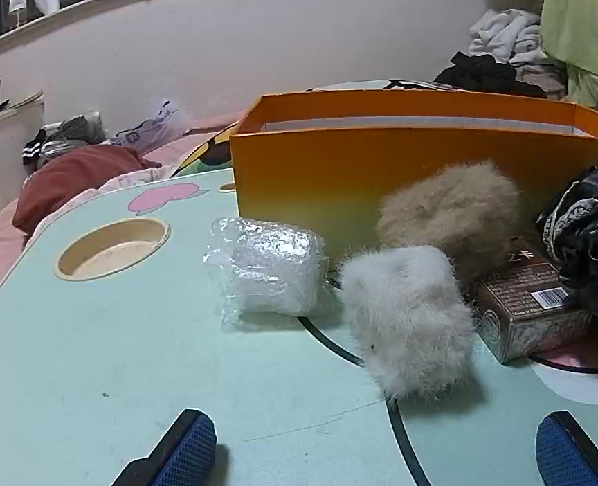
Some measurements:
Question: Where in the image can you see the orange box? Not visible? Then just say None.
Answer: (446, 169)

Question: distance from camera to the surface at (578, 408)? Report lengths in millimetres. Just the number.
Answer: 109

Question: Camera-to-brown carton at (529, 307) range? Report lengths in millimetres. Just the number. Not visible? Then just say None.
Answer: 128

Question: Say the depth of the mint table at (100, 390). Report lengths in millimetres. Just the number. Not visible? Then just say None.
Answer: 141

